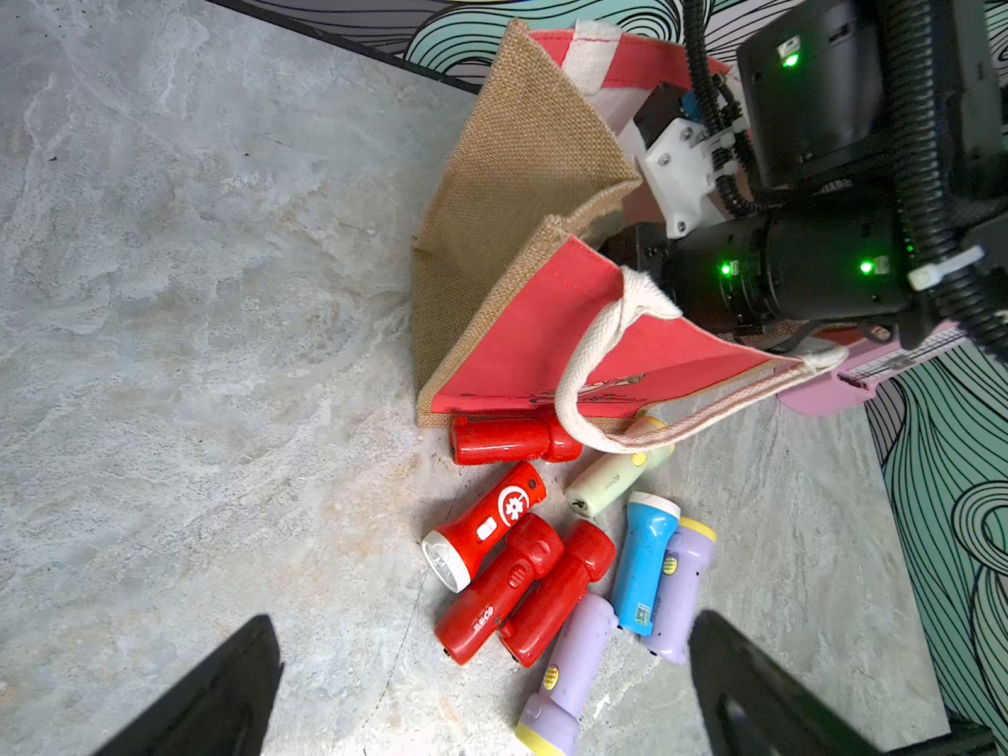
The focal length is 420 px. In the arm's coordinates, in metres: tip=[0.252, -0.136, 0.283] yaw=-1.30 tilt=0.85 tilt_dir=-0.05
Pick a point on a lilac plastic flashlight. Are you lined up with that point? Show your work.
Lilac plastic flashlight: at (694, 542)
Going straight down, the gripper lands at: (365, 563)
Offset right in the picture: about 0.303 m
Offset up in the picture: about 0.014 m
Picture right, in the arm's axes = (cos(yaw), sin(yaw)) = (cos(-1.30), sin(-1.30)) = (0.267, -0.964)
Picture up, in the arm's axes = (-sin(yaw), cos(yaw)) = (0.964, 0.267)
Move = offset right * picture right + offset up * picture up = 0.303 * (0.267, -0.964) + 0.014 * (0.964, 0.267) = (0.094, -0.288) m
New position = tip + move = (0.252, -0.136) + (0.094, -0.288) = (0.346, -0.424) m
Length of the move = sqrt(0.094^2 + (-0.288)^2) = 0.303 m
Lined up (within 0.02 m)? 0.303 >= 0.02, so no
